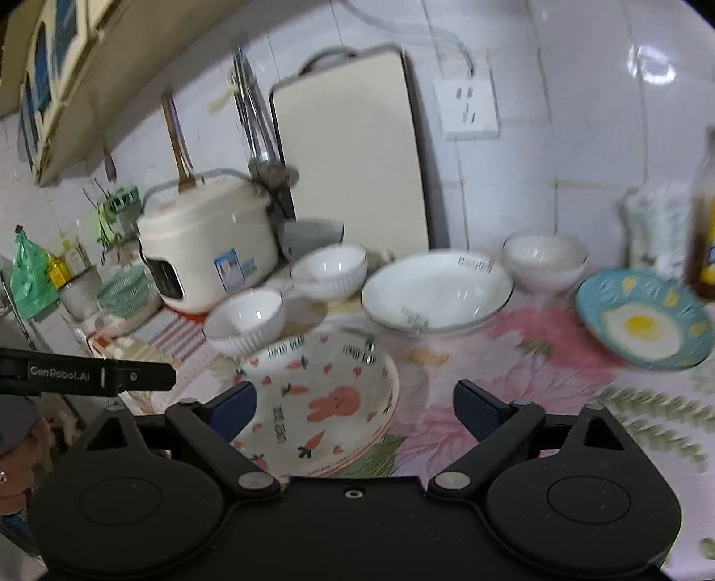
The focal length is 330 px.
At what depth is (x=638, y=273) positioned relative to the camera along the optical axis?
34.0 cm

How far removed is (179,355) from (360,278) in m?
0.317

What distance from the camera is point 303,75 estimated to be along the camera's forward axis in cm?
47.5

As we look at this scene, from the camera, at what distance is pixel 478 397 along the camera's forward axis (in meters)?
0.113

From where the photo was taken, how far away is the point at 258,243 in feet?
1.985

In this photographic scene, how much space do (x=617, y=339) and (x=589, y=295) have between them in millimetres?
72

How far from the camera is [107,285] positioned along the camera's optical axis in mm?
664

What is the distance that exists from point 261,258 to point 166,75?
622mm

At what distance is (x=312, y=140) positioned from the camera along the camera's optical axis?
53.1 cm

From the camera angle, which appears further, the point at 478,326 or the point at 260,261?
the point at 260,261

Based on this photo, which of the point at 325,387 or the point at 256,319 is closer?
the point at 325,387

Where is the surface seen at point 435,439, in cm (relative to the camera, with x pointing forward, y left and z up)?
(27.0, -7.1, -11.2)

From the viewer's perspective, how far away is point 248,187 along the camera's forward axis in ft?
1.849

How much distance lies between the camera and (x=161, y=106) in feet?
2.252

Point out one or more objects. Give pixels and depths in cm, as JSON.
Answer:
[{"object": "white tiled wall", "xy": [581, 112], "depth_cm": 31.9}, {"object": "white wall socket", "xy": [469, 107], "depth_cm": 39.9}, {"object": "pink rabbit", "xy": [322, 402], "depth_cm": 34.1}, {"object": "cream rectangular cutting board", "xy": [349, 161], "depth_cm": 51.6}]

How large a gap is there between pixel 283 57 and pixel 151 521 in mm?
678

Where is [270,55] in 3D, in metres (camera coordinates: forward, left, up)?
(0.485, 0.159, 0.490)

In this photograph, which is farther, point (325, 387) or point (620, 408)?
point (325, 387)
